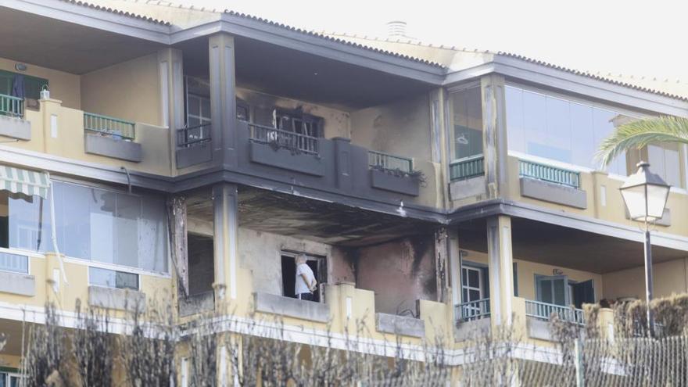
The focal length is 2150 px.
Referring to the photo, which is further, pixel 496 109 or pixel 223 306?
pixel 496 109

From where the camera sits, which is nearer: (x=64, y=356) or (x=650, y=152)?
(x=64, y=356)

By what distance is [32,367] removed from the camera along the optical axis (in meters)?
30.0

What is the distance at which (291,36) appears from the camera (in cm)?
3934

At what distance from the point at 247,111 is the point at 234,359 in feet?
37.9

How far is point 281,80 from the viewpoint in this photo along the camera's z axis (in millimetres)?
41312

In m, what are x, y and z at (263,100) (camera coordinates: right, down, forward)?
(-1.56, -1.81, 41.97)

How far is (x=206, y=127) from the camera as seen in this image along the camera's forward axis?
3994 centimetres

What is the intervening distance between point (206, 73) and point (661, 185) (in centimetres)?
1070

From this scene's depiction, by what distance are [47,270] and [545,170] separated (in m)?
11.2

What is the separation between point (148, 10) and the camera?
39.9m

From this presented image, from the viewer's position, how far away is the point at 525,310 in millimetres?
42562

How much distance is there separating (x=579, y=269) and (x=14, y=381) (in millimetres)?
14345

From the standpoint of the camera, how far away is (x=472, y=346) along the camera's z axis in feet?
124

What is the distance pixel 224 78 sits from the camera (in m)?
38.5

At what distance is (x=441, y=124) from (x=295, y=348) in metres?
9.19

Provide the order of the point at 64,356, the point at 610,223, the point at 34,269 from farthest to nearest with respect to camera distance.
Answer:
the point at 610,223
the point at 34,269
the point at 64,356

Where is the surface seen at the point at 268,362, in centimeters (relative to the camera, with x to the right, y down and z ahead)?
(-107, 240, 3056)

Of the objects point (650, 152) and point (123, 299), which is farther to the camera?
point (650, 152)

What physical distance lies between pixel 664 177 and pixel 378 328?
8553mm

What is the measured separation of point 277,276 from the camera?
41.6 metres

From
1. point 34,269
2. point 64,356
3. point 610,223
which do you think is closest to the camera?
point 64,356

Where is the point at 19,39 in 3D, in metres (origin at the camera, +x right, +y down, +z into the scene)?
(-5.76, -2.73, 38.16)
